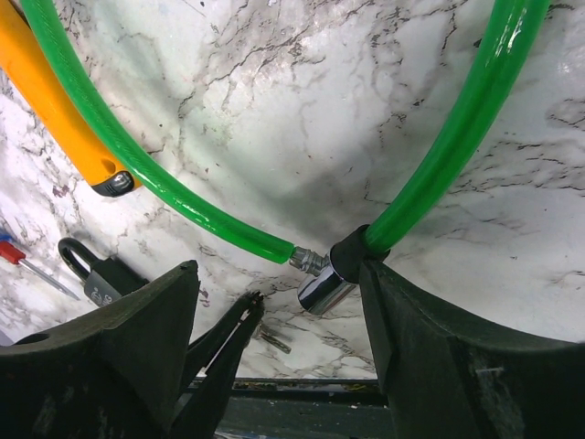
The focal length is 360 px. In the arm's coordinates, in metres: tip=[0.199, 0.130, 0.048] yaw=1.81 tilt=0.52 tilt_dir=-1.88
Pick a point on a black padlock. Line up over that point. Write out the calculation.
Black padlock: at (108, 281)
Where the gripper would land: (316, 222)
Error right in the image ≈ -0.160 m
Error up in the image ≈ -0.086 m
Image right, in the arm's axes = (cos(yaw), sin(yaw)) = (cos(1.81), sin(1.81)) = (-0.237, 0.972)
Image up, in the arm's axes = (-sin(yaw), cos(yaw)) = (-0.972, -0.237)
Move = error right × image right + error up × image up = -0.160 × (-0.237, 0.972) + (-0.086) × (-0.972, -0.237) = (0.122, -0.135) m
Goal = tip + move = (0.199, 0.130) + (0.122, -0.135) = (0.321, -0.005) m
Distance to move = √(0.122² + (-0.135)²) = 0.182 m
Already lined up (within 0.02 m)? 0.182 ≥ 0.02, so no
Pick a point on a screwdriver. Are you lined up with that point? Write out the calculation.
Screwdriver: at (11, 253)
Where the gripper would land: (316, 222)
Error right in the image ≈ -0.311 m
Error up in the image ≈ -0.113 m
Image right, in the arm's axes = (cos(yaw), sin(yaw)) = (cos(1.81), sin(1.81)) = (-0.237, 0.972)
Image up, in the arm's axes = (-sin(yaw), cos(yaw)) = (-0.972, -0.237)
Move = error right × image right + error up × image up = -0.311 × (-0.237, 0.972) + (-0.113) × (-0.972, -0.237) = (0.184, -0.276) m
Goal = tip + move = (0.199, 0.130) + (0.184, -0.276) = (0.383, -0.146) m
Distance to move = √(0.184² + (-0.276)²) = 0.332 m
Lined up (within 0.02 m)? 0.332 ≥ 0.02, so no
